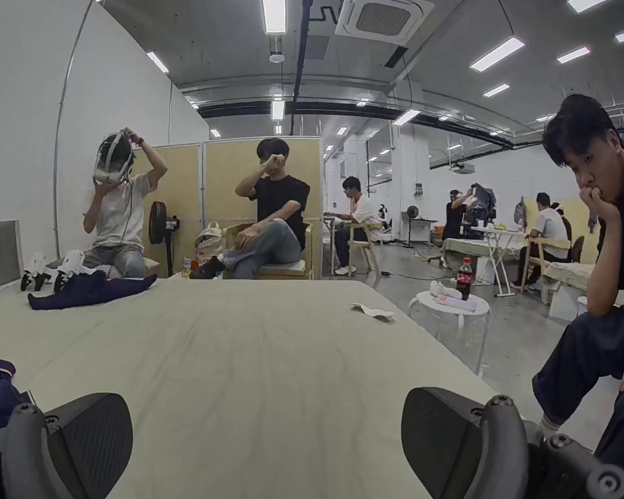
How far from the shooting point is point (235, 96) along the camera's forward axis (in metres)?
6.33

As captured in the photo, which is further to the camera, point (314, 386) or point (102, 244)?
point (102, 244)

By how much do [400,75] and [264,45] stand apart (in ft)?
11.18

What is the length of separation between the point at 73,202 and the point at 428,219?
8.33 meters

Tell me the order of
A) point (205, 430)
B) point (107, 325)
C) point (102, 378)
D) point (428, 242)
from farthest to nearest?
1. point (428, 242)
2. point (107, 325)
3. point (102, 378)
4. point (205, 430)

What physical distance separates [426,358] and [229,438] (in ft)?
1.38

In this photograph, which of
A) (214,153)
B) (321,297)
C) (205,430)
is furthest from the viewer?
(214,153)

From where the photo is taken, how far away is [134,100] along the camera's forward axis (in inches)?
90.30

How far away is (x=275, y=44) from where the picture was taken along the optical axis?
5339mm

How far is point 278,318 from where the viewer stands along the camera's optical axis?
69.3 centimetres

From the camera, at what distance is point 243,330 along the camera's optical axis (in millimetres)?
593

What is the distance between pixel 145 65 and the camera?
240.0 cm

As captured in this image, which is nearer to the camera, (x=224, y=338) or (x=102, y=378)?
(x=102, y=378)

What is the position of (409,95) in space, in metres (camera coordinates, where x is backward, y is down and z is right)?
(-6.694, -4.542, 3.062)

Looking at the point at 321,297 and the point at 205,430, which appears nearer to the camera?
the point at 205,430

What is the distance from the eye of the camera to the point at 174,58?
5077 mm

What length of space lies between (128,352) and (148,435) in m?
0.26

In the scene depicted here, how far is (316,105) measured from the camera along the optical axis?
6.39 metres

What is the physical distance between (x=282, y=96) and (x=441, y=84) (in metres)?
4.93

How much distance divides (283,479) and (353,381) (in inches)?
9.00

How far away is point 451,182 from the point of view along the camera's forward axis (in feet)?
25.48

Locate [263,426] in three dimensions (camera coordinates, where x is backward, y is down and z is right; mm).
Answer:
(-288, 234, -56)

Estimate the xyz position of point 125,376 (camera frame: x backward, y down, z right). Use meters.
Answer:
(-0.337, 0.222, -0.320)
